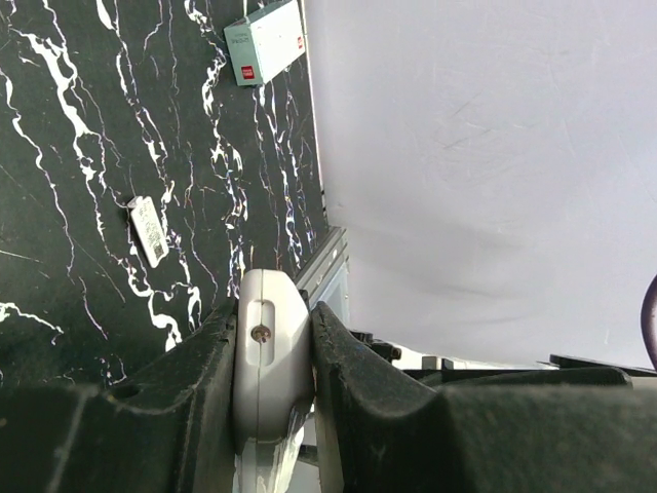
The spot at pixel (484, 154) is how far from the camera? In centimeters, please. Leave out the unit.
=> 65.3
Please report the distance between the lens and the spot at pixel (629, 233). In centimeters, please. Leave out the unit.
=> 64.1
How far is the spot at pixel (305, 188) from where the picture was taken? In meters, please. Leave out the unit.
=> 0.634
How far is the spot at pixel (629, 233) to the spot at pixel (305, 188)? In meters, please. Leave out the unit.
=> 0.445
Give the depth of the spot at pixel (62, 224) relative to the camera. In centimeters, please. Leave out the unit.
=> 26.4
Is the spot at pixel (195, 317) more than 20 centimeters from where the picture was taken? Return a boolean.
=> True
